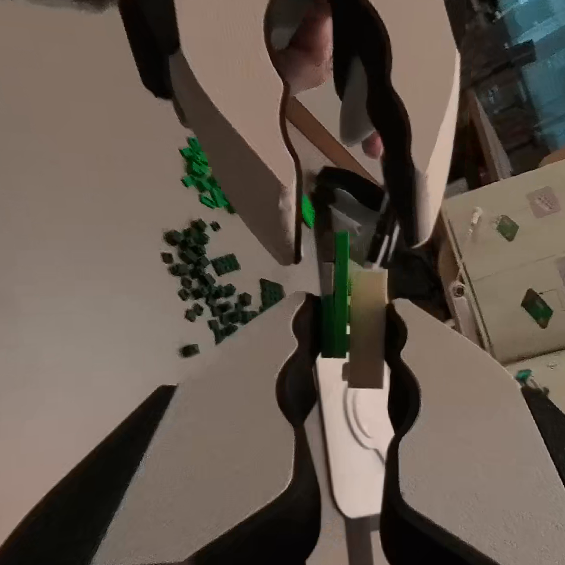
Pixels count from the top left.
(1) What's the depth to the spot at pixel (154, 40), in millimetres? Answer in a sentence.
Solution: The distance between the lens and the spot at pixel (154, 40) is 128 millimetres.
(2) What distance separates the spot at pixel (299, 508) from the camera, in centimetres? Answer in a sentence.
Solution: From the viewpoint of this photo, the spot at pixel (299, 508) is 6.8 centimetres away.
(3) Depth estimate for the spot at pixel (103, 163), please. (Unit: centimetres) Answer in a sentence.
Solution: The z-distance from the camera to the spot at pixel (103, 163) is 40.1 centimetres.
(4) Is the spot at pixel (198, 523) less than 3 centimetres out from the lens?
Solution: no
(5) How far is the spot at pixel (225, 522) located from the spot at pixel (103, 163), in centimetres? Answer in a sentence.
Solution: The direct distance between the spot at pixel (225, 522) and the spot at pixel (103, 163) works out to 37.6 centimetres.
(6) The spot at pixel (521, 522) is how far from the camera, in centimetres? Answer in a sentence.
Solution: The camera is separated from the spot at pixel (521, 522) by 6.0 centimetres.
